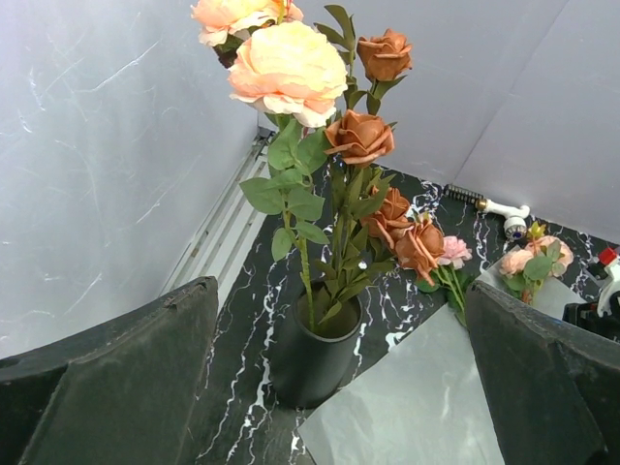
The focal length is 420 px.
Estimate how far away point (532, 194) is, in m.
0.793
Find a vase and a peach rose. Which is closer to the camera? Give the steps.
Vase: at (312, 357), depth ≈ 42.2 cm
Peach rose: at (286, 77), depth ≈ 26.7 cm
Comparison: 26.7 < 42.2
Answer: peach rose
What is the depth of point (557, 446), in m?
0.086
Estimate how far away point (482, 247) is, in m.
0.761
